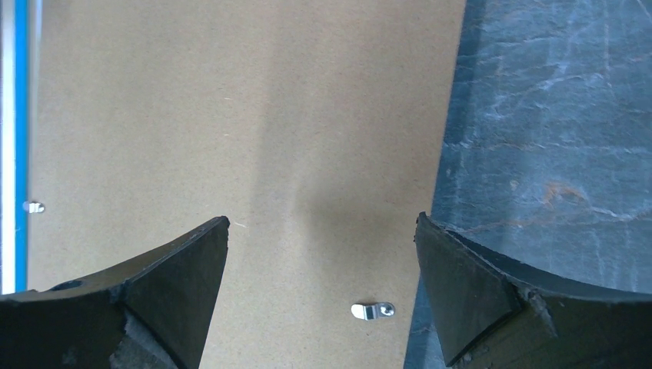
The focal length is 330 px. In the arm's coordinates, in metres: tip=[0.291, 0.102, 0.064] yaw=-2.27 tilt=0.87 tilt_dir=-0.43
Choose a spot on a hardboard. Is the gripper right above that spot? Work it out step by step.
Hardboard: pixel (247, 111)
Going straight down, the gripper lands at: (344, 211)
Offset right in the picture ≈ -0.064 m
Offset up in the picture ≈ 0.060 m
Picture right, in the arm's axes = (cos(yaw), sin(yaw)) = (cos(-2.27), sin(-2.27)) = (-0.644, -0.765)
Picture up, in the arm's axes = (-sin(yaw), cos(yaw)) = (0.765, -0.644)
Move = offset right × picture right + offset up × picture up = -0.064 × (-0.644, -0.765) + 0.060 × (0.765, -0.644) = (0.087, 0.010) m
New position = tip + move = (0.291, 0.102) + (0.087, 0.010) = (0.378, 0.112) m
Length of the move = √(0.087² + 0.010²) = 0.088 m
Lined up (within 0.02 m)? 0.088 ≥ 0.02, so no
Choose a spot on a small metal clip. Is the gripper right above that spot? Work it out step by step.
Small metal clip: pixel (372, 311)
Going straight down, the gripper lands at: (344, 211)
Offset right in the picture ≈ 0.017 m
Offset up in the picture ≈ -0.054 m
Picture right, in the arm's axes = (cos(yaw), sin(yaw)) = (cos(-2.27), sin(-2.27)) = (-0.644, -0.765)
Picture up, in the arm's axes = (-sin(yaw), cos(yaw)) = (0.765, -0.644)
Move = offset right × picture right + offset up × picture up = 0.017 × (-0.644, -0.765) + (-0.054) × (0.765, -0.644) = (-0.052, 0.022) m
New position = tip + move = (0.291, 0.102) + (-0.052, 0.022) = (0.239, 0.124) m
Length of the move = √((-0.052)² + 0.022²) = 0.056 m
Lined up (within 0.02 m)? 0.056 ≥ 0.02, so no
